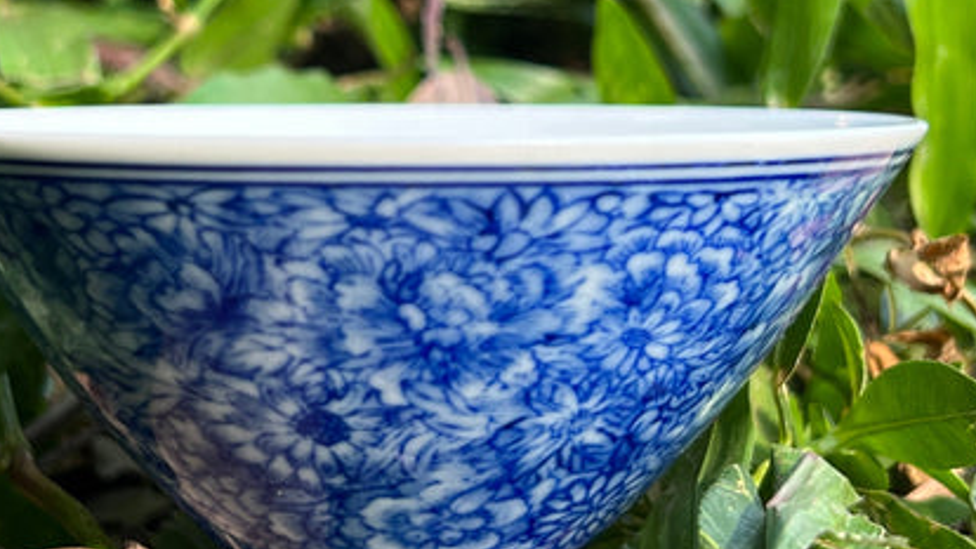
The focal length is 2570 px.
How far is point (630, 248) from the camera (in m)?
0.196
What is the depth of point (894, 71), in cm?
30.6
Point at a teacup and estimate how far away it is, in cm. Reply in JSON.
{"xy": [406, 323], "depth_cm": 19.5}
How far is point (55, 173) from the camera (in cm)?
19.4
